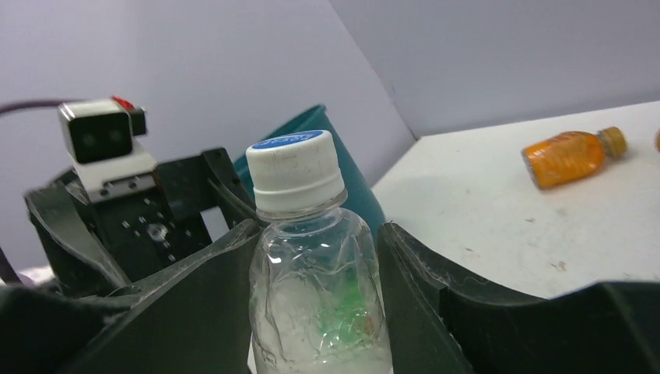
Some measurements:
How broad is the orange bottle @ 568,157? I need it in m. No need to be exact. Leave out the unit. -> 0.07
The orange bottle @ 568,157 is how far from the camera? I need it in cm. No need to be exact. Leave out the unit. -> 46
